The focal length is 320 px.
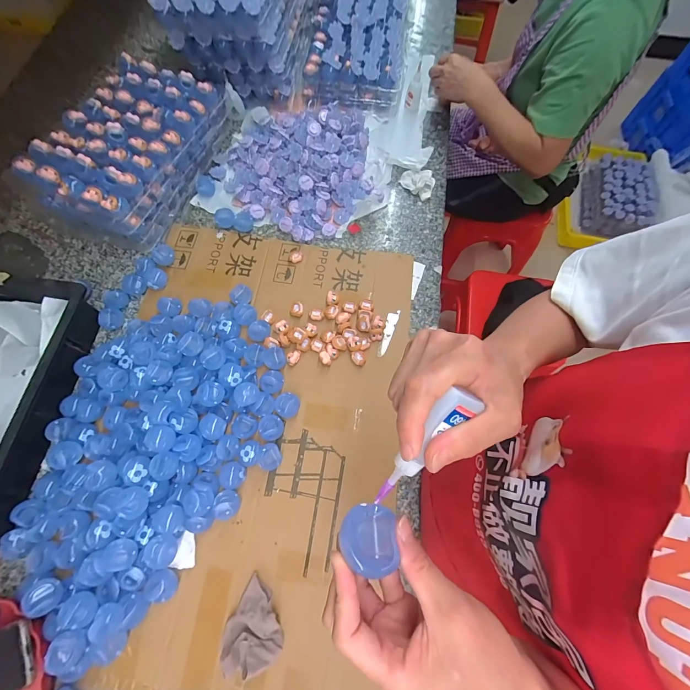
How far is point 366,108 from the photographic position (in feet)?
2.720

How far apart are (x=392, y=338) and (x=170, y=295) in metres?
0.469

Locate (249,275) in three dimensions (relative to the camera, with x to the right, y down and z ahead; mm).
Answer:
(-199, -146, 675)

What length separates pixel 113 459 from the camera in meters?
0.521

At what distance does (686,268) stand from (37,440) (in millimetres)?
834

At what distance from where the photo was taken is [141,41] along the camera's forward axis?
943 millimetres

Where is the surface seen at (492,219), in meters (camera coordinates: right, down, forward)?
(0.461, -0.394, 1.007)

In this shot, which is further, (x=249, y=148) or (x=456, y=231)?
(x=456, y=231)

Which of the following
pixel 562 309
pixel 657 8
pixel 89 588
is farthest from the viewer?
pixel 657 8

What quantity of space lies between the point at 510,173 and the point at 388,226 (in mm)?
413

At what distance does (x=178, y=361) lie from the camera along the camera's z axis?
562mm

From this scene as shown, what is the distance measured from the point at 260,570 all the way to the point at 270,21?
1.077 meters

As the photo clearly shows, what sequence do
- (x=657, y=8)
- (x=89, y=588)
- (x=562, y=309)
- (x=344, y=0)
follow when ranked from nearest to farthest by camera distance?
(x=562, y=309) → (x=89, y=588) → (x=657, y=8) → (x=344, y=0)

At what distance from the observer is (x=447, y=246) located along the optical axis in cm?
115.9

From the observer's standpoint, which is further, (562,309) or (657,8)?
(657,8)

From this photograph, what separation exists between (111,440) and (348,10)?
112.5cm

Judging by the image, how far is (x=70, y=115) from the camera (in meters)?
0.636

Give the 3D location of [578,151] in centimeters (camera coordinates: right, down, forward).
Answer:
(58.5, -48.3, 80.5)

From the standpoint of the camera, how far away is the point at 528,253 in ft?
3.781

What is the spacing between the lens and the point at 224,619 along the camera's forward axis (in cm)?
47.0

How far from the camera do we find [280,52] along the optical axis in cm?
74.2

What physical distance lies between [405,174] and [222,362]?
1.943ft

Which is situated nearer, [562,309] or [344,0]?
[562,309]
